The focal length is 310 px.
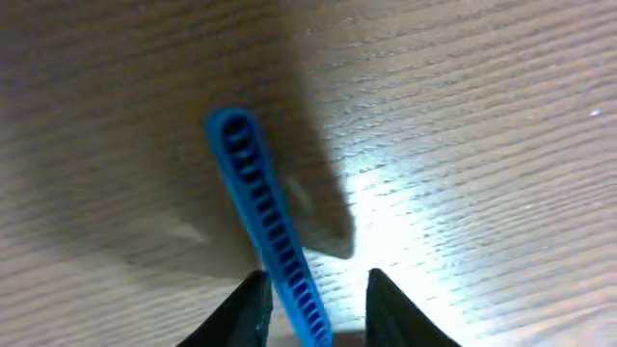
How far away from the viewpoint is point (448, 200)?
0.10m

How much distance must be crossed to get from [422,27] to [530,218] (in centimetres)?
7.9

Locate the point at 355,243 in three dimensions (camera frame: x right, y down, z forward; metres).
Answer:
(0.014, 0.022, 0.102)

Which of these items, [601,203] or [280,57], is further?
[601,203]

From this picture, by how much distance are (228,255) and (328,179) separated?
3.9 centimetres

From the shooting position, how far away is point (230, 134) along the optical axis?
0.08m

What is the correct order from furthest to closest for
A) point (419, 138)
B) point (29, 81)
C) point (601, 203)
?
point (601, 203), point (419, 138), point (29, 81)

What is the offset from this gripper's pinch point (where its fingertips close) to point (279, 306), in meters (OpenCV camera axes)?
(-0.010, 0.012, 0.012)

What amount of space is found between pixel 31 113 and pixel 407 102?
3.67 inches

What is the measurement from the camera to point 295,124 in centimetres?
8.3

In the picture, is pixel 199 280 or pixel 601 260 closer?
pixel 199 280

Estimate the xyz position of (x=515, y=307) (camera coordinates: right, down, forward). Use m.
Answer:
(0.084, 0.055, 0.128)

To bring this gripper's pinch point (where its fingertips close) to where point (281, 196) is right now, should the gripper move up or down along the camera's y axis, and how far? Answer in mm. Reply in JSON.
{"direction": "up", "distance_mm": 27}

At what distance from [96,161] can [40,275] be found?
1.60 inches

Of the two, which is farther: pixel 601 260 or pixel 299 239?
pixel 601 260

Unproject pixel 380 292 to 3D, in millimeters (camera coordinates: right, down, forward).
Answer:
(17, 29, 77)

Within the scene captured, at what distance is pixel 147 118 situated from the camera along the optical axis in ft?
0.25

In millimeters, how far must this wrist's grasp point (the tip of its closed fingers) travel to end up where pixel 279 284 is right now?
9

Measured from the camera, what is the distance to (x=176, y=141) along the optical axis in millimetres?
80

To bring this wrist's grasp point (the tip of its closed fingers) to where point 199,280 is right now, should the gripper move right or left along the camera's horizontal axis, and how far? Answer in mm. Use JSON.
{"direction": "left", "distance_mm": 34}

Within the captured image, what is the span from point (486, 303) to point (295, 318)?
0.08 meters

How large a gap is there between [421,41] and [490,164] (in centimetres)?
4.5

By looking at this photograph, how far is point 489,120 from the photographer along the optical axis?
3.63 inches

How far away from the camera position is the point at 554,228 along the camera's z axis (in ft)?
0.37

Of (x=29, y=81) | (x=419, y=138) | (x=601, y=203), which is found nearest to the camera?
(x=29, y=81)

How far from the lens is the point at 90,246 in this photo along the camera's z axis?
0.288ft

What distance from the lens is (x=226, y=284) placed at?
10.0 cm
